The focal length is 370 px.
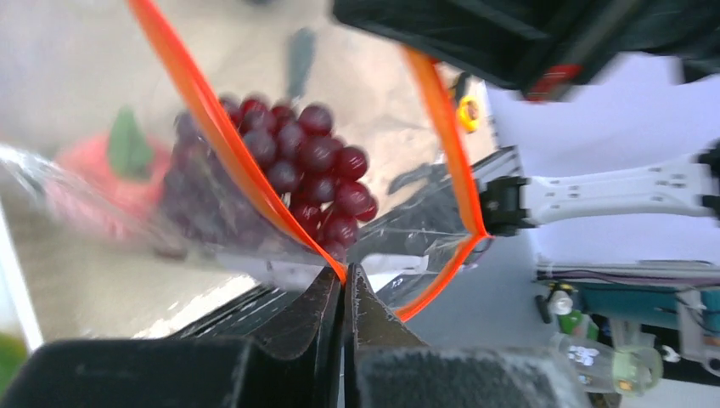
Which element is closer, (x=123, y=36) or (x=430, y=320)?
(x=123, y=36)

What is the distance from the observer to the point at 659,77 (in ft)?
2.02

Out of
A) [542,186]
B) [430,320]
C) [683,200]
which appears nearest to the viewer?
[683,200]

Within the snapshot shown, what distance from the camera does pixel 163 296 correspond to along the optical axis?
1.115 ft

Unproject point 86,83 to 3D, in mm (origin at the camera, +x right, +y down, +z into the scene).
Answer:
(-240, -105, 312)

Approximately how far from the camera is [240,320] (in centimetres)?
38.4

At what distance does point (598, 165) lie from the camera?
2.400 ft

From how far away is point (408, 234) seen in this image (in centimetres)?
57.1

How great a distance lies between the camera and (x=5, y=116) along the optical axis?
0.908 feet

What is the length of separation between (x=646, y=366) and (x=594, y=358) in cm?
10.2

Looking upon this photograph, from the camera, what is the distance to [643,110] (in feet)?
2.13

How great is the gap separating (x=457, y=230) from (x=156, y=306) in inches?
18.39

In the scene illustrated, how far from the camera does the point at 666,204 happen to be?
0.41m

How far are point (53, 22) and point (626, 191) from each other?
0.60m

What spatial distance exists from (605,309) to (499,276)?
463mm

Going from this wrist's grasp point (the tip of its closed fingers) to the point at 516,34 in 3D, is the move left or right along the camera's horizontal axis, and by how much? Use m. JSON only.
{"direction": "right", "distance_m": 0.066}

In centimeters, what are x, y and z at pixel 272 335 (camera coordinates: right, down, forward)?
(-1.9, 2.6, 7.5)

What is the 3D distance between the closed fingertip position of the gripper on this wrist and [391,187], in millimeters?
417

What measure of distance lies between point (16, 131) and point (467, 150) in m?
0.64

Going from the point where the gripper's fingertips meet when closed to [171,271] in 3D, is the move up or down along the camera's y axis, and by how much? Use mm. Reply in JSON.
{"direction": "down", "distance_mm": 38}

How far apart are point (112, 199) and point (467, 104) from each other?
59.7cm

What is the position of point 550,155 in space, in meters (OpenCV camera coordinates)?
(0.403, -0.108, 0.791)

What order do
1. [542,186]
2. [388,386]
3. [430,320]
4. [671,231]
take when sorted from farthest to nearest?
1. [671,231]
2. [430,320]
3. [542,186]
4. [388,386]

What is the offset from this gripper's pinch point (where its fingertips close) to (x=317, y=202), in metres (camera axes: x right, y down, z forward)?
(-0.019, -0.026, 0.054)

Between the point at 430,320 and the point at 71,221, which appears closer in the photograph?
the point at 71,221

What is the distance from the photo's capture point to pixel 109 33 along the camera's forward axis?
32.7 centimetres

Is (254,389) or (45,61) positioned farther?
(45,61)
